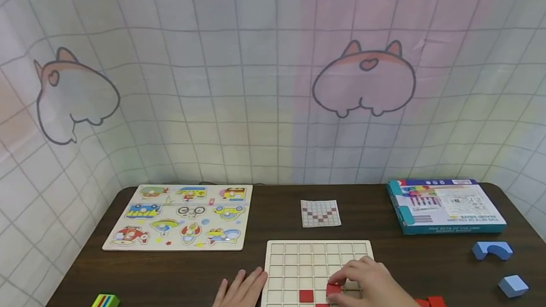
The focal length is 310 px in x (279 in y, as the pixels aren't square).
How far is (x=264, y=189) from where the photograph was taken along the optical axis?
82.7 cm

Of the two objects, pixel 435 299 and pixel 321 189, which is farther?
pixel 321 189

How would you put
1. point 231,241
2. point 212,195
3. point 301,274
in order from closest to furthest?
point 301,274 < point 231,241 < point 212,195

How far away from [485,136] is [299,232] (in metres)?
0.522

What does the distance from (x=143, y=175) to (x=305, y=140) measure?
45.1cm

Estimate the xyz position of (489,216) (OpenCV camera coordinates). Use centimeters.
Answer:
(48.9, 15.7, 65.6)

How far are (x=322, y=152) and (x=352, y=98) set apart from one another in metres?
0.172

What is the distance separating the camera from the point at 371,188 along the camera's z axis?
832mm

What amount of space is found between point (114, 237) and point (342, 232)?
1.670 ft

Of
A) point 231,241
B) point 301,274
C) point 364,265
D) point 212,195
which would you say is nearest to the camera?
point 364,265

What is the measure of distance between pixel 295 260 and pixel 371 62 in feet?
1.533

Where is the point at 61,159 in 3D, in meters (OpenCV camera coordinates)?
(-0.392, 0.015, 0.615)

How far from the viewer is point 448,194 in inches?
28.41

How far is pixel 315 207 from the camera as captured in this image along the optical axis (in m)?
0.753

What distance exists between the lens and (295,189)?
83.6cm

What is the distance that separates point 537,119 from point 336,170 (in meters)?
0.474

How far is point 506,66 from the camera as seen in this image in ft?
2.002

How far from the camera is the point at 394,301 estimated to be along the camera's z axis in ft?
1.426

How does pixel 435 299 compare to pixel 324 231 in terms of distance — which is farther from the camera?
pixel 324 231

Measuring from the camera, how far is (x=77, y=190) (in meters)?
0.662

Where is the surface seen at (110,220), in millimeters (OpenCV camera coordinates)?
(-382, 176, 755)

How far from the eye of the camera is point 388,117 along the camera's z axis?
0.690 m
